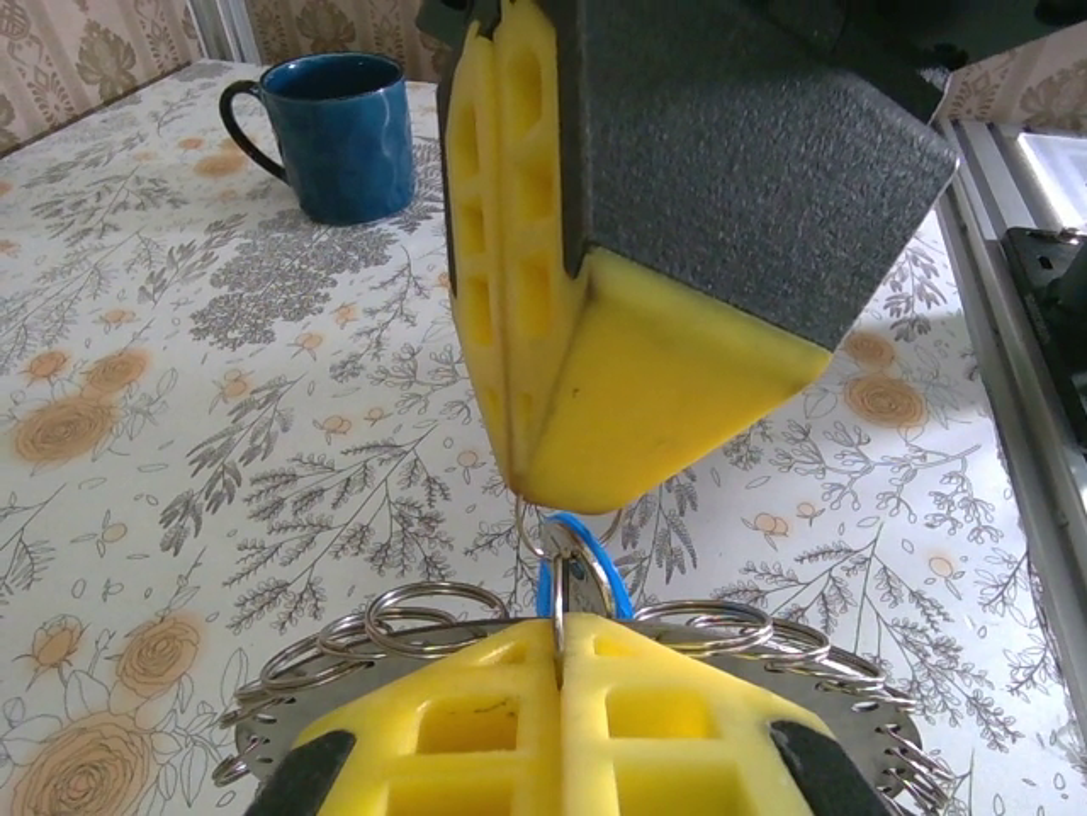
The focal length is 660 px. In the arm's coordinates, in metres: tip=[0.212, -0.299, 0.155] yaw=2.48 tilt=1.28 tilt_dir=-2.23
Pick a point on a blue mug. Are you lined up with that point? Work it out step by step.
Blue mug: pixel (337, 106)
Going straight down, the gripper lands: below the picture
Offset right in the picture ≈ -0.125 m
Offset up in the picture ≈ 0.356 m
Picture right, in the arm's axes = (cos(yaw), sin(yaw)) = (cos(2.48), sin(2.48)) = (-0.789, 0.614)
Picture up, in the arm's axes = (-sin(yaw), cos(yaw)) = (-0.614, -0.789)
Move = offset right × picture right + offset up × picture up = -0.125 × (-0.789, 0.614) + 0.356 × (-0.614, -0.789) = (-0.120, -0.358) m
Goal = tip + move = (0.212, -0.299) + (-0.120, -0.358) = (0.092, -0.657) m
Distance to move = √((-0.120)² + (-0.358)²) = 0.378 m
Lined up (within 0.02 m)? 0.378 ≥ 0.02, so no
